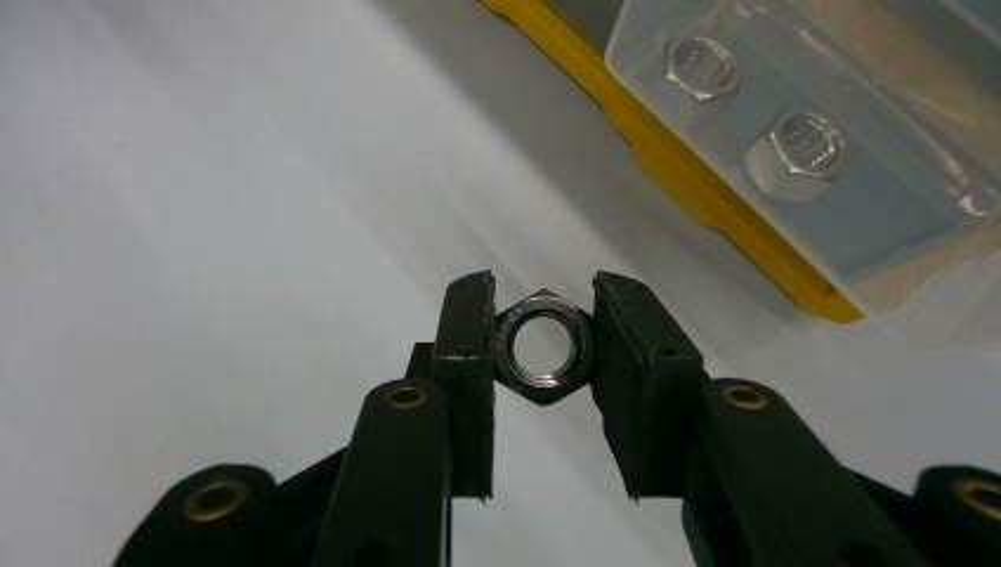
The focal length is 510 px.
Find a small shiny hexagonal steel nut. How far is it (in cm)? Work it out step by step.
Pixel: (544, 388)
Endpoints: (544, 291), (544, 402)
Size in the image = 402 - 291 = 111 px
Physical size ≈ 2.0 cm
Distance = focal length * physical size / size in the image = 510 * 2.0 / 111 = 9.2 cm
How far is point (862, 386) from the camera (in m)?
0.248
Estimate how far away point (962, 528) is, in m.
0.053
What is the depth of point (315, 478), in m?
0.066
